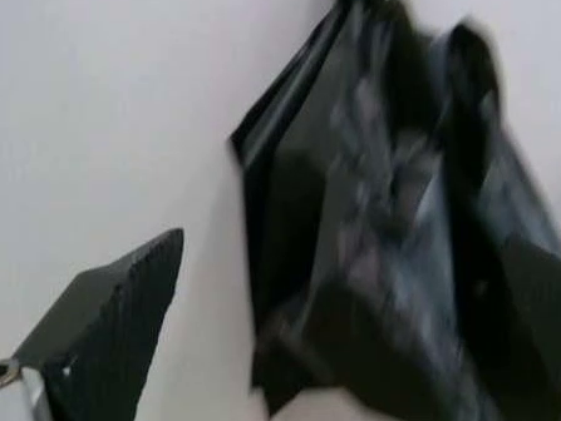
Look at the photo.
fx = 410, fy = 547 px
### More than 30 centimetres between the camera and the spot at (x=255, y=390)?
yes

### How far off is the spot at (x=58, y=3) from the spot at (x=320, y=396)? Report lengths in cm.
45.8 centimetres

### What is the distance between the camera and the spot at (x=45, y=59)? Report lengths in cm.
37.5 centimetres

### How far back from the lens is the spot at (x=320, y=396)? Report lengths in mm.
565 millimetres

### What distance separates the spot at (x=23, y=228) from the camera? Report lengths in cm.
39.6 centimetres

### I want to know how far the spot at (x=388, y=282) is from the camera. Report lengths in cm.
25.5 centimetres

